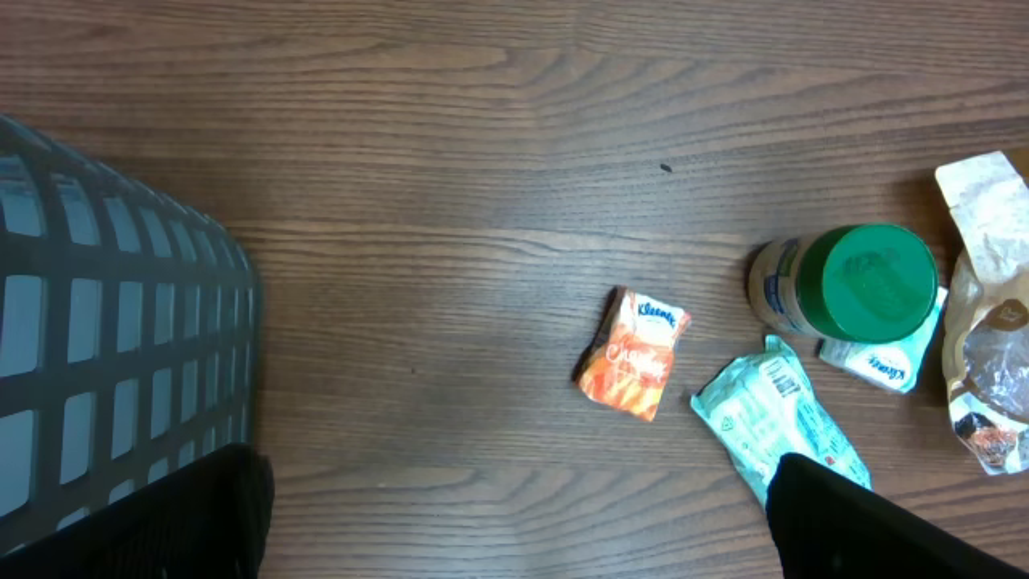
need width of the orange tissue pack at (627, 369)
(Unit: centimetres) 5.1
